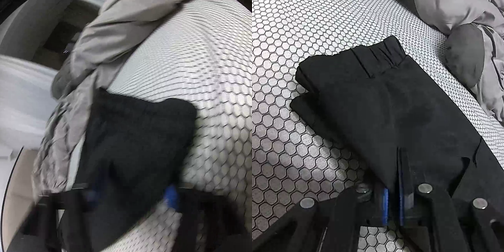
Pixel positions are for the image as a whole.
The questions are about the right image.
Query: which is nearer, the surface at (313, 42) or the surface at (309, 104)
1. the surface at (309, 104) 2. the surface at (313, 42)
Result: 1
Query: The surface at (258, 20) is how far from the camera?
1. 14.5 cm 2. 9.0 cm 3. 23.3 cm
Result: 1
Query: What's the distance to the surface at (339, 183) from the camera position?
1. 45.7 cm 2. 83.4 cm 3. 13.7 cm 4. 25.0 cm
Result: 3
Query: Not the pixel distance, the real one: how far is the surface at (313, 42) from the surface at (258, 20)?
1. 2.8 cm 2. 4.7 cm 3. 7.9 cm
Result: 3
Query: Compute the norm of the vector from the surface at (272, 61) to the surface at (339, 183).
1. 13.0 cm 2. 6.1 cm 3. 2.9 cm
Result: 1
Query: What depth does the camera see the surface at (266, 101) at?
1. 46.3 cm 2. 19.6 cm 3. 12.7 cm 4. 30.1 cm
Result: 3
